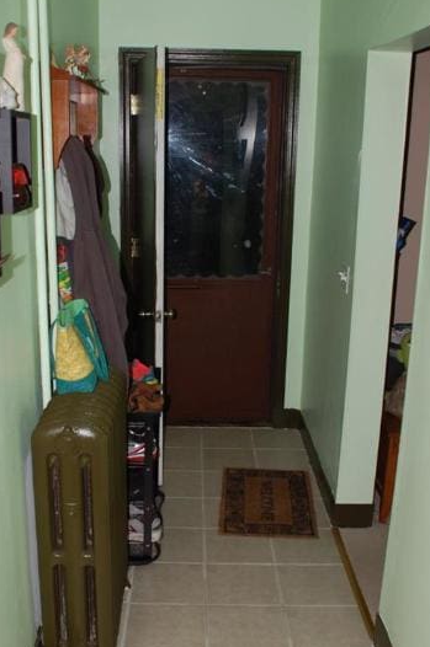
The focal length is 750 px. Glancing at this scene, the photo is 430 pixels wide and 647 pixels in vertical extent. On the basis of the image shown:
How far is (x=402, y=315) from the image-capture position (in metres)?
4.24

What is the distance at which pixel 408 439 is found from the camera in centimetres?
239

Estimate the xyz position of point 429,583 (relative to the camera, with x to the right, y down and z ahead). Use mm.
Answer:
(613, 746, 2135)

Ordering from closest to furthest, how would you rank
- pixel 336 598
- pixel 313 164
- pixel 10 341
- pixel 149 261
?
pixel 10 341 < pixel 336 598 < pixel 149 261 < pixel 313 164

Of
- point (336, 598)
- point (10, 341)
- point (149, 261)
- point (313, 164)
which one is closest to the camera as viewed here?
point (10, 341)

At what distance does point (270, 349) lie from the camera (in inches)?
180

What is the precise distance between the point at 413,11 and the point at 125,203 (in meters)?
2.12

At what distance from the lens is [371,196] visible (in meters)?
3.18

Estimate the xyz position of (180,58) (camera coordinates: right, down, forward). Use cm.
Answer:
(-19, -142, 410)

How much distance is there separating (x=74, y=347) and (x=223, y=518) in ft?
4.96

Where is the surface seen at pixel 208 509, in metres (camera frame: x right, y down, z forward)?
(-0.03, 0.92, 3.64)

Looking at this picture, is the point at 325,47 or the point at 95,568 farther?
the point at 325,47

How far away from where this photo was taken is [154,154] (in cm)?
337

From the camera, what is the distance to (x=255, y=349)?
15.0ft

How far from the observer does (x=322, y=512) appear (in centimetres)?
364

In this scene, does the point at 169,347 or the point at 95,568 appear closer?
the point at 95,568

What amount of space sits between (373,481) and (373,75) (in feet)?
5.83

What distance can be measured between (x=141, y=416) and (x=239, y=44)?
85.6 inches

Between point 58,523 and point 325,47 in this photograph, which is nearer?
point 58,523

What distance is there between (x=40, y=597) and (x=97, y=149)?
234 centimetres

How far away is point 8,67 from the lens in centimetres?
198

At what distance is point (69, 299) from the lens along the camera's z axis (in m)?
2.72

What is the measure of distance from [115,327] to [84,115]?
0.89m
